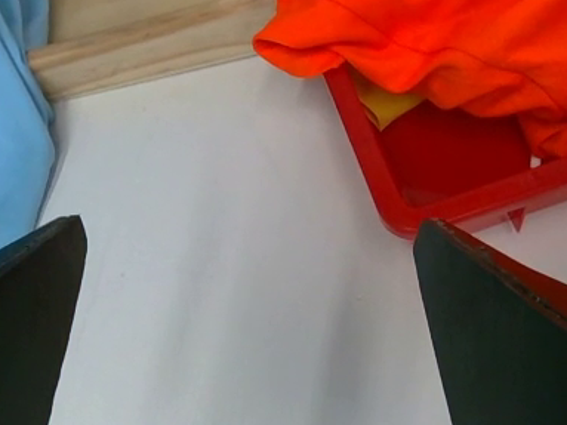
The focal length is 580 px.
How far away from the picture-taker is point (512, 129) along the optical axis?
38.1cm

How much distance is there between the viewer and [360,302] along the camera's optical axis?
0.361m

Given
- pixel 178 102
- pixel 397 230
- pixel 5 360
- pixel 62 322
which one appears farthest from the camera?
pixel 178 102

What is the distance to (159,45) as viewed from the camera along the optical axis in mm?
449

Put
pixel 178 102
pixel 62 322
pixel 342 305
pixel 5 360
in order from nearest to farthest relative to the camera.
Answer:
pixel 5 360, pixel 62 322, pixel 342 305, pixel 178 102

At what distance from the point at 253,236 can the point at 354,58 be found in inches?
5.37

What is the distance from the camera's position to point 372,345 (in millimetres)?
348

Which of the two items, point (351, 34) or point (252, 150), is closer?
point (351, 34)

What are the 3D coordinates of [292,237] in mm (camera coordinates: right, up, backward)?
(6, -17, -392)

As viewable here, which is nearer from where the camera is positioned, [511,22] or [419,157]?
[511,22]

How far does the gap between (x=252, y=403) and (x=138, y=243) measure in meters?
0.146

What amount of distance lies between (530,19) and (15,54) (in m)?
0.370

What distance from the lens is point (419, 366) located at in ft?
1.105

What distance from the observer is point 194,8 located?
17.00 inches

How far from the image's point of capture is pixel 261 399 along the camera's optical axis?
35.0 cm

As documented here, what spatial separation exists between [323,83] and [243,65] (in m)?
0.071

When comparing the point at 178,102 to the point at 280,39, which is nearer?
the point at 280,39

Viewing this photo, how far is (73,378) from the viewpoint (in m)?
0.386

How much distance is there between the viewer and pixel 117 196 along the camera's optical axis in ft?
1.454

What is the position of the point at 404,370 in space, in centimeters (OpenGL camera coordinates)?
(7.0, -9.1, -33.7)

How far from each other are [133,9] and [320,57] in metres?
0.248

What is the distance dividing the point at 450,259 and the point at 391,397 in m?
0.223

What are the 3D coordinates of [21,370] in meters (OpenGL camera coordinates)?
(-0.052, -0.032, -0.111)
